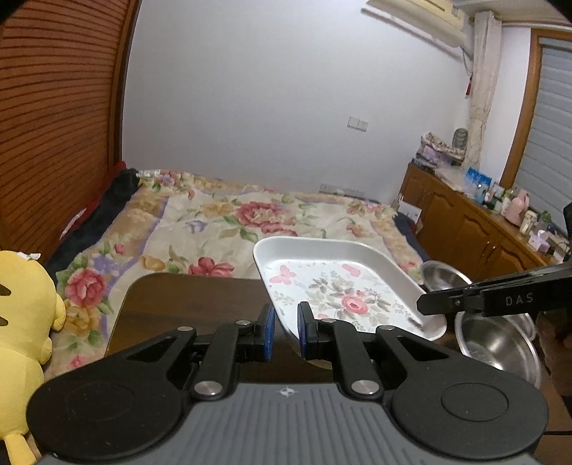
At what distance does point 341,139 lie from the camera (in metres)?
1.979

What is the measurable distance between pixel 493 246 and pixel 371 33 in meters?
1.787

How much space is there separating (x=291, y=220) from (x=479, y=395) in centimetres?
112.5

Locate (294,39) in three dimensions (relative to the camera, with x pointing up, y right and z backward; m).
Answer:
(1.519, 0.031, -1.492)

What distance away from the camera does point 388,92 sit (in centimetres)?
178.9

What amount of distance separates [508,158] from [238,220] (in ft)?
6.528

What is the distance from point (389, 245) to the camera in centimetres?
115.8

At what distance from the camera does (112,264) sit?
2.050ft

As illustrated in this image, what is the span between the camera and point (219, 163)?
194.2 centimetres

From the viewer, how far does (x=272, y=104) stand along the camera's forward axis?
175.9 centimetres

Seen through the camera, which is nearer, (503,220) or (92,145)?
(92,145)

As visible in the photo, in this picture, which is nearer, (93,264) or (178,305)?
(178,305)

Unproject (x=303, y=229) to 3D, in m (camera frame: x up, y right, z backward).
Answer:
(0.084, 0.058, -1.112)

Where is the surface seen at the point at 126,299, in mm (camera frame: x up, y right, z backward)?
(-62, -204, -285)

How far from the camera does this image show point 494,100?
146.8 centimetres

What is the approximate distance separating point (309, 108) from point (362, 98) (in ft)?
1.462

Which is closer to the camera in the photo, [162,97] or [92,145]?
[92,145]

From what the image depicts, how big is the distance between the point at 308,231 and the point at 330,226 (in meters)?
0.135

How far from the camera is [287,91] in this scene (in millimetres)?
1718

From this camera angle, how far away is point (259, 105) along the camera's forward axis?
1.748 metres

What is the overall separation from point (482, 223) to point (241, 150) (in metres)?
1.767

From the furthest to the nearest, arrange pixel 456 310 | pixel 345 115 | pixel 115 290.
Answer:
pixel 345 115 > pixel 115 290 > pixel 456 310

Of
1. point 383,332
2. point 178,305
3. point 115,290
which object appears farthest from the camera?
point 115,290
